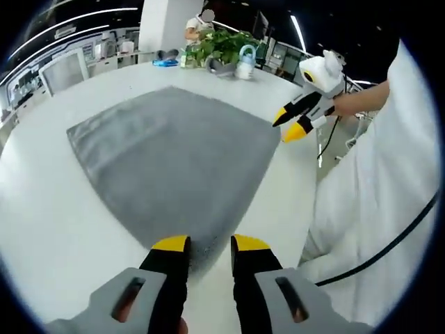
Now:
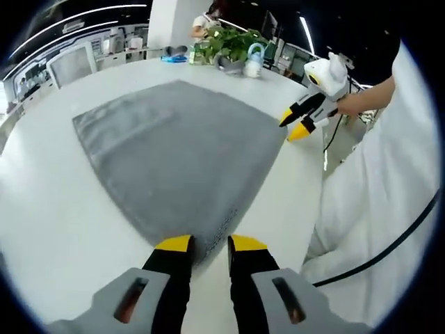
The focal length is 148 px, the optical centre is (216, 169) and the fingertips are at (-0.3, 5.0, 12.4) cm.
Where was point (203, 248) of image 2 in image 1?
[201, 253]
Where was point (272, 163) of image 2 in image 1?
[267, 167]
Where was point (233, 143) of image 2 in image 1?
[228, 150]
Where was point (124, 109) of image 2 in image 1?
[119, 119]
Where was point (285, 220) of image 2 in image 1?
[280, 224]
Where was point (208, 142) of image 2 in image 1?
[204, 150]
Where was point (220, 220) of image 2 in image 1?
[217, 226]
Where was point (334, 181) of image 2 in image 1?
[327, 184]
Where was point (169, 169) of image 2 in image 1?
[166, 180]
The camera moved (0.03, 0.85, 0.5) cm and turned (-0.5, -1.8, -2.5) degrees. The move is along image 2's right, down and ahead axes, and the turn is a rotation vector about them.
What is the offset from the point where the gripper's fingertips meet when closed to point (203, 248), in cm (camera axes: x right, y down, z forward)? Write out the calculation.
Same point in image 1: (201, 253)
Lens distortion: too large to triangulate
Depth ≈ 11.7 cm
Right of the camera ≈ -1.1 cm
Down from the camera ≈ 7.0 cm
Offset = (right, down, depth) - fingertips = (-1.1, 7.0, 11.7) - (-0.3, 5.0, 12.4) = (-0.8, 2.0, -0.7) cm
Between the fingers? no
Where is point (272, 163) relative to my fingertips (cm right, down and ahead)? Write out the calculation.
Same point in image 1: (267, 167)
Lens distortion: small
Without the rotation = (267, 167) rotated by (0.5, 1.8, 2.5) degrees = (272, 168)
Parallax in y = 168 - 163 = 5 px, too small to triangulate
Depth ≈ 21.4 cm
Right of the camera ≈ 8.6 cm
Down from the camera ≈ -0.9 cm
Offset = (right, down, depth) - fingertips = (8.6, -0.9, 21.4) - (-0.3, 5.0, 12.4) = (8.9, -5.9, 9.0) cm
Between the fingers? no
